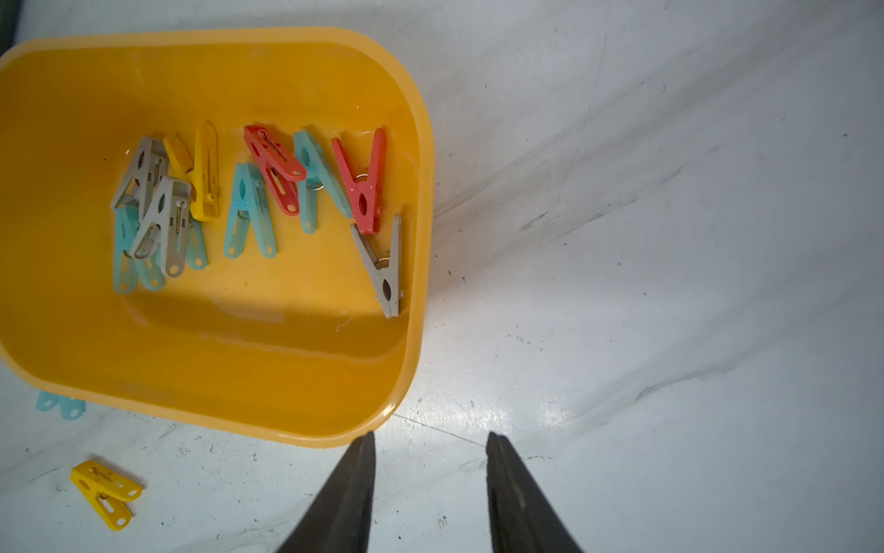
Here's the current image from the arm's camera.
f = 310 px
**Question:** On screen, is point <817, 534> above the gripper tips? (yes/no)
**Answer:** no

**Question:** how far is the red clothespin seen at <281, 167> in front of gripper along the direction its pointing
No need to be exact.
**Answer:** 5 in

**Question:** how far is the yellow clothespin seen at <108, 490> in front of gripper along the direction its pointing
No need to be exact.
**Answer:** 3 in

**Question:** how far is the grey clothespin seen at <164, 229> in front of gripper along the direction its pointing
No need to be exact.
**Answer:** 5 in

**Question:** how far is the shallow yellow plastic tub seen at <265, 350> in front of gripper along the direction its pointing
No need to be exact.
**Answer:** 4 in

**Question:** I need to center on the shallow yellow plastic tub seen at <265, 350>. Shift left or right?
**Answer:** left

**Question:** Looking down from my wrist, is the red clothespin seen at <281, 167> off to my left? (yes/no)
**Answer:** yes

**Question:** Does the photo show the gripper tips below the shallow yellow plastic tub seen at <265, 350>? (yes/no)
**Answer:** yes

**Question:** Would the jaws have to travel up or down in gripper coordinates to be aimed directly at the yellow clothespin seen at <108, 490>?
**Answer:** down

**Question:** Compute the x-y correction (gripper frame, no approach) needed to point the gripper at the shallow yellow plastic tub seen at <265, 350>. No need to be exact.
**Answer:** left by 4 in, then down by 2 in

